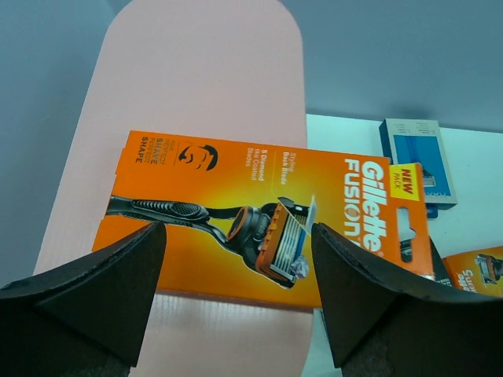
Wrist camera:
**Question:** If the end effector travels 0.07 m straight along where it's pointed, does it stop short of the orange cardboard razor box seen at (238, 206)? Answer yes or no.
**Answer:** no

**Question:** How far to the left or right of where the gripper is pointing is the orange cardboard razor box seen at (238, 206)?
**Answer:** left by 0.002 m

